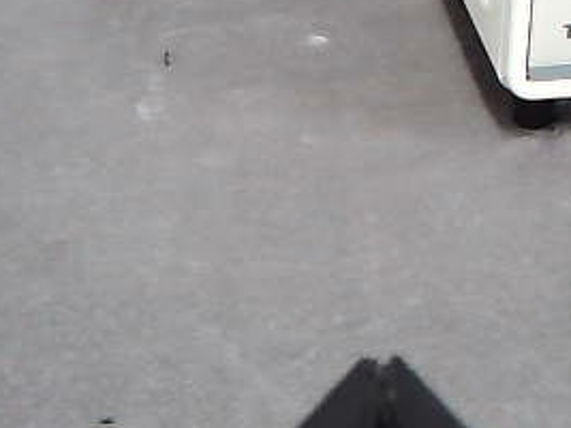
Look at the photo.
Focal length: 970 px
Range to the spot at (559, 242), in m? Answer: ~0.34m
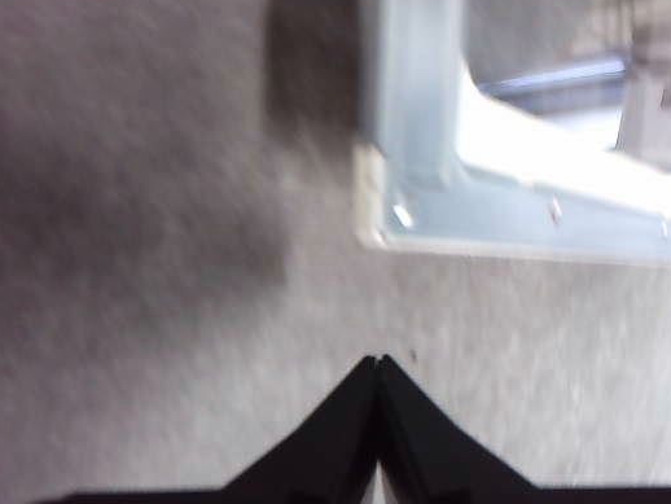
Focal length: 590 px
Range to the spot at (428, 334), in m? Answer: ~0.22m
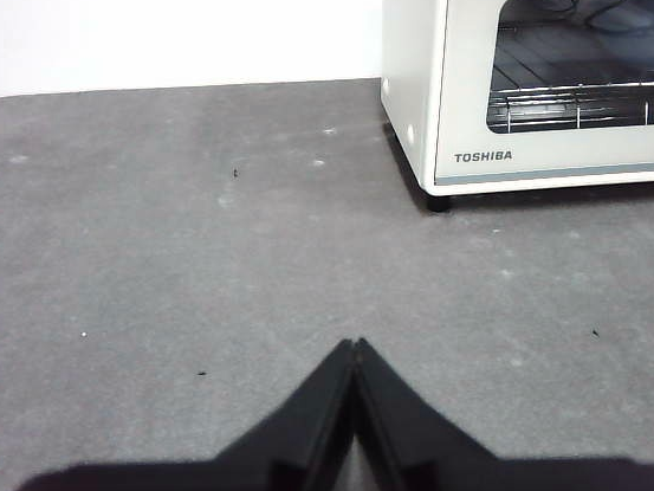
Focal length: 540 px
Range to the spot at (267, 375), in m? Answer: ~0.28m
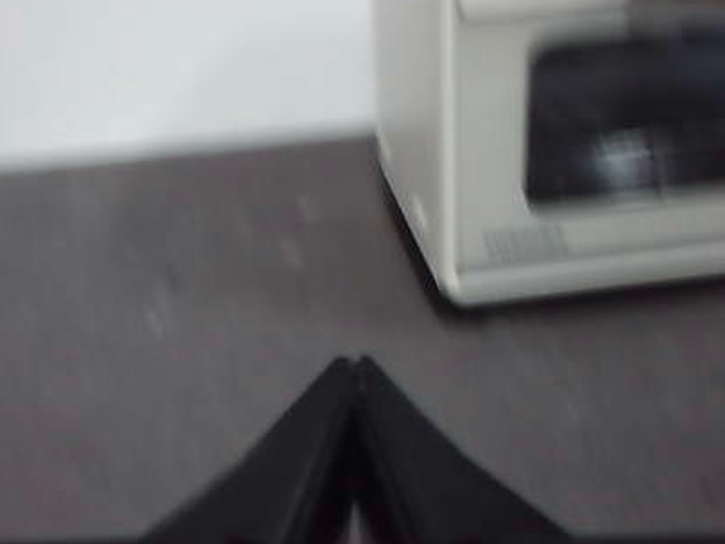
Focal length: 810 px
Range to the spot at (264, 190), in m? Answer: ~0.63m
